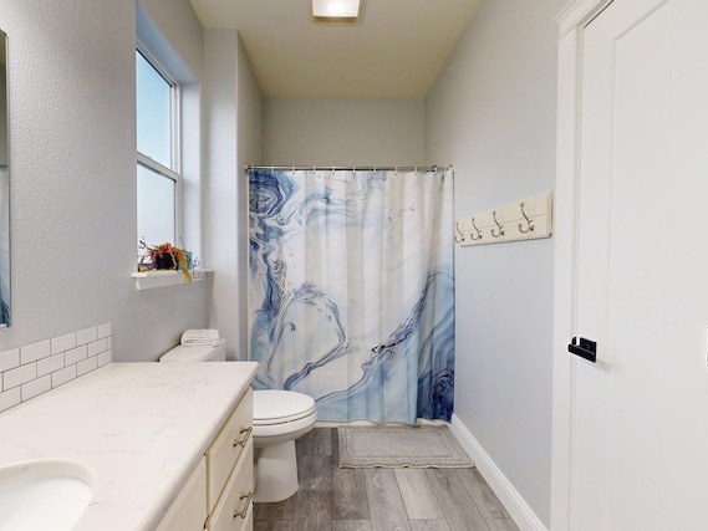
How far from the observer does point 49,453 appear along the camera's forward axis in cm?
66

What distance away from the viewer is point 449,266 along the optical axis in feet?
8.42

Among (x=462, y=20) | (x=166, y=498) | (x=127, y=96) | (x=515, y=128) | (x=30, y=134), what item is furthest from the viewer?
(x=462, y=20)

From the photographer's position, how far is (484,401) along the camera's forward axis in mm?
2060

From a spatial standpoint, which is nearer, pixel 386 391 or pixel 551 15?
pixel 551 15

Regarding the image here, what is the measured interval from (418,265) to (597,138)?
145 cm

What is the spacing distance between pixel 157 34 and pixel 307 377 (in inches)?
82.9

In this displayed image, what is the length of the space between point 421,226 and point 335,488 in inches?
64.1

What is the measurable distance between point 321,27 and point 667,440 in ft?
8.17

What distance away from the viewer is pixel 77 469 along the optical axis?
0.63 m

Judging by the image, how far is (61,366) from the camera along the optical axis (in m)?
1.04

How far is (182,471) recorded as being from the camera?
24.7 inches

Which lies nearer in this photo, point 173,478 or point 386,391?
point 173,478

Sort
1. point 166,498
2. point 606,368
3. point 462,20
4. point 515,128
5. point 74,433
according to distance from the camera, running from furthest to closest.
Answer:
point 462,20
point 515,128
point 606,368
point 74,433
point 166,498

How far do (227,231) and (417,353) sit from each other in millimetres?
1466

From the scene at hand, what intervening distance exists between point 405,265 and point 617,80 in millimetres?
1589

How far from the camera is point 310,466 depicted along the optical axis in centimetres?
211

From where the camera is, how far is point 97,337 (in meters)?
1.19

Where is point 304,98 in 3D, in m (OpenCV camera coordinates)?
(-0.45, -1.47, 3.32)

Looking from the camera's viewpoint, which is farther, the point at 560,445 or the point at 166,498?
the point at 560,445

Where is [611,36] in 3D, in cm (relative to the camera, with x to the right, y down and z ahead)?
(74, -66, 113)

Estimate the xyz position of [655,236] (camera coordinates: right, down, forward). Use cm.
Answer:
(75, -7, 98)

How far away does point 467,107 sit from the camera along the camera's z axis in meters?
2.31
